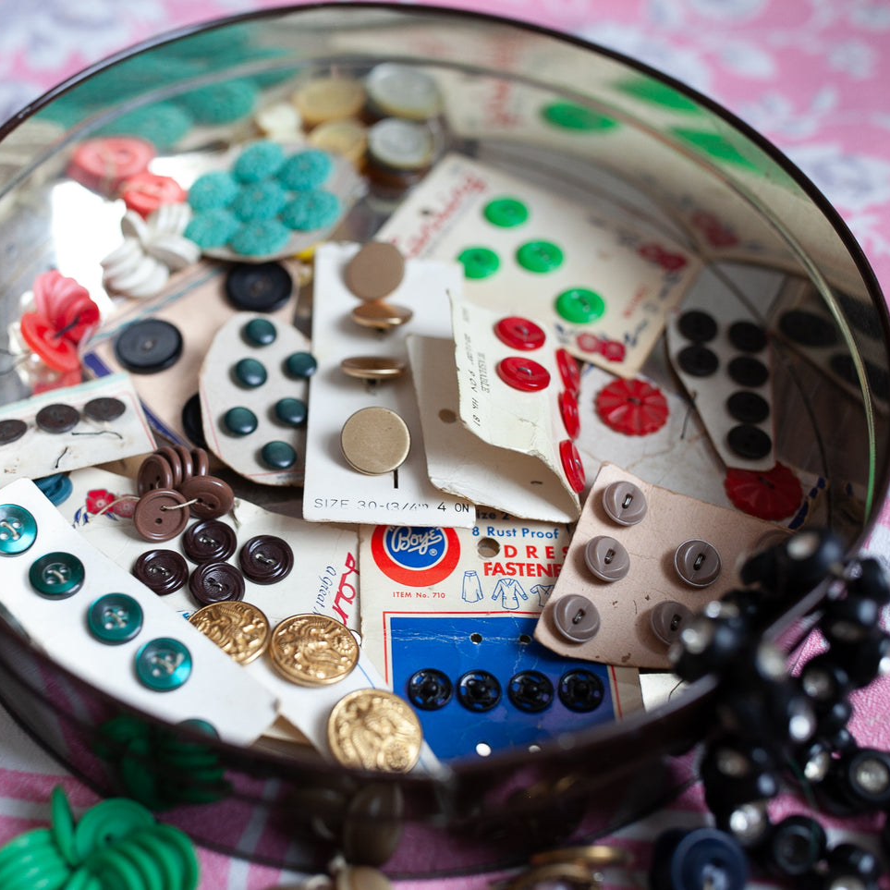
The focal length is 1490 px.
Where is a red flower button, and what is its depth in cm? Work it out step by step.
Position in the image: (764, 492)
Edges: (725, 485), (800, 497)
Apparent size = √((800 − 725)² + (497 − 485)²) = 76 px
Physical size ≈ 1.9 cm
Depth = focal length × physical size ÷ apparent size = 1490 × 1.9 ÷ 76 = 37.2 cm
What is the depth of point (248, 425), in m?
0.372
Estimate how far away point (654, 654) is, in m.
0.342
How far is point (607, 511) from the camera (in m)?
0.356
